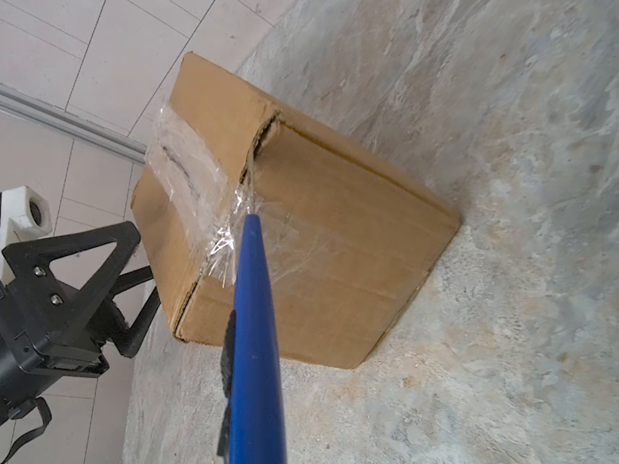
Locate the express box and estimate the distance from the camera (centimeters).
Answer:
(322, 251), 24.5 centimeters

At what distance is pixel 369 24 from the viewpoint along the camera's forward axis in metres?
0.441

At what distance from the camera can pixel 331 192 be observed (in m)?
0.230

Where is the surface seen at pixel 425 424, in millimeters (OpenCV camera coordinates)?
(73, 116, 269)

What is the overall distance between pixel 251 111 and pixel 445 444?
0.213 metres

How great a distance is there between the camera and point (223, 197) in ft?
0.707

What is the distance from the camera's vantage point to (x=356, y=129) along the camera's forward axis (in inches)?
16.12

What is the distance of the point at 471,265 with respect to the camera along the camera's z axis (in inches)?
11.09

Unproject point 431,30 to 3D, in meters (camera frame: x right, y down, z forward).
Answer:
(0.092, -0.145, 0.373)

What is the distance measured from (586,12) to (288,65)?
0.330 meters

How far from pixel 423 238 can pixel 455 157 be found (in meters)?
0.070

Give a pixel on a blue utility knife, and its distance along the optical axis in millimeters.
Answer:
[252, 374], 99 millimeters

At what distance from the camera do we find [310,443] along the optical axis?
1.099 ft

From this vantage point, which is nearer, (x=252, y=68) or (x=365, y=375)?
(x=365, y=375)

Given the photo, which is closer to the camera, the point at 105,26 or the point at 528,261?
the point at 528,261

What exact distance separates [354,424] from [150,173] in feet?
0.799

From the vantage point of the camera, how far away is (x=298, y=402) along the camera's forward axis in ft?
1.182

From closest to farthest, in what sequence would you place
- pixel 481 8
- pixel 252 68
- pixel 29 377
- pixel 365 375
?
pixel 29 377 < pixel 365 375 < pixel 481 8 < pixel 252 68

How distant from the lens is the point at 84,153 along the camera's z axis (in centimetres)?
82.3
